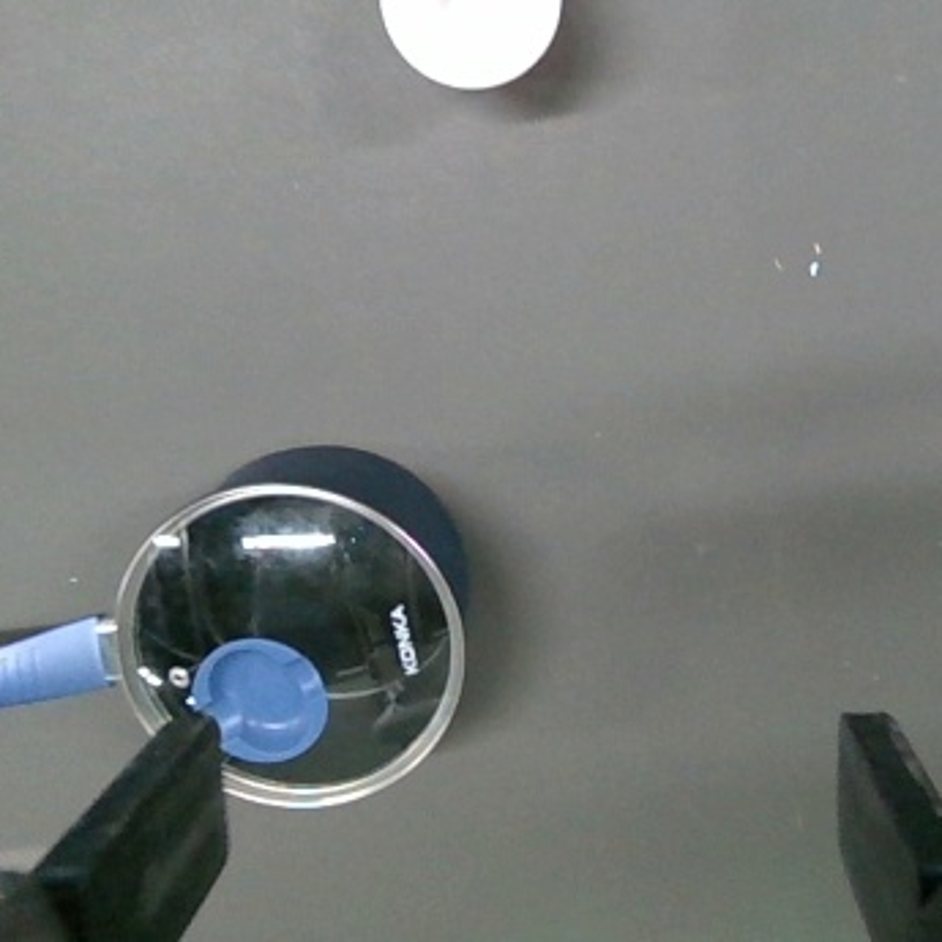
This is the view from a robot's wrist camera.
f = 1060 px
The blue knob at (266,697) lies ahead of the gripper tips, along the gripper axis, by 11.5 inches.
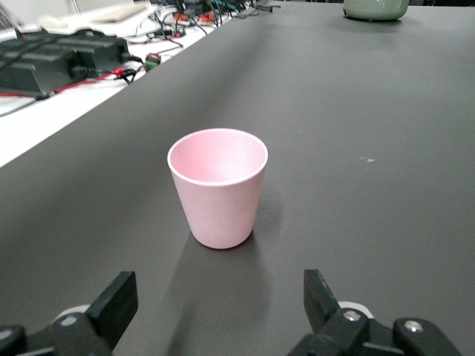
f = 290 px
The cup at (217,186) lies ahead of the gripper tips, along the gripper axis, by 1.3 inches.
